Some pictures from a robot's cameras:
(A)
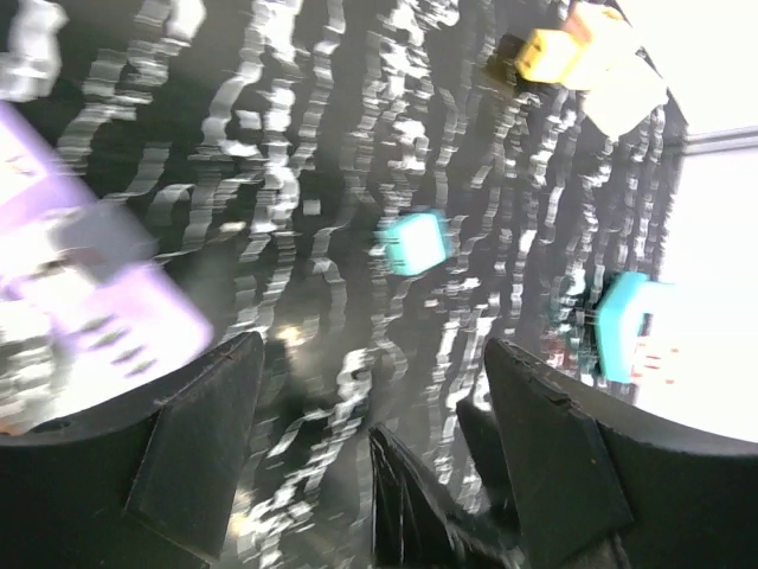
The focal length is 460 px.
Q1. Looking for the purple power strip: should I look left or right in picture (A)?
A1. left

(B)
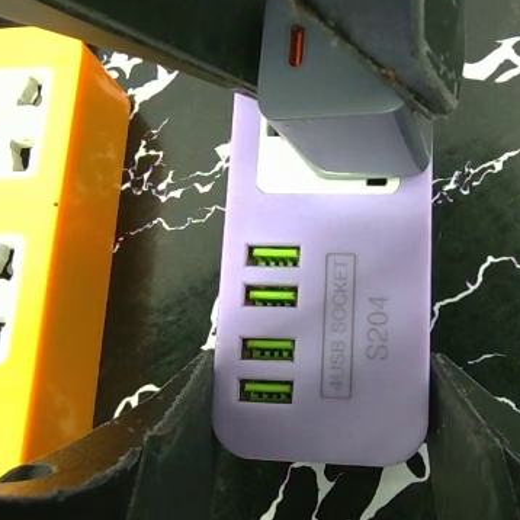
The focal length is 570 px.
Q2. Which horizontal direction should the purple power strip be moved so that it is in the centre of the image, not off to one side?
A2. left

